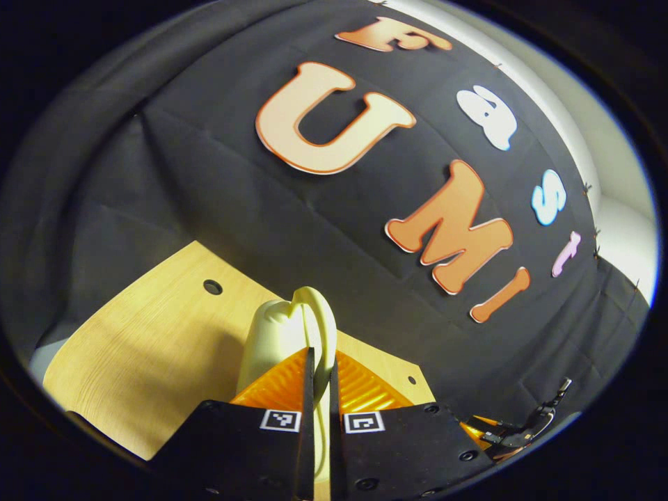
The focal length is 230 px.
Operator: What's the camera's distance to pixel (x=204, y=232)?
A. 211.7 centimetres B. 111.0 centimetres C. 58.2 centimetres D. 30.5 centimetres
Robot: C
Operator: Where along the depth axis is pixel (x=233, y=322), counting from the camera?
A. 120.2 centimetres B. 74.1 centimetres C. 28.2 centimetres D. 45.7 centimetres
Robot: D
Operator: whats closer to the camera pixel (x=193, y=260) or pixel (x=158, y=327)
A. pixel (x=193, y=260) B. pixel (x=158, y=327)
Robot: B
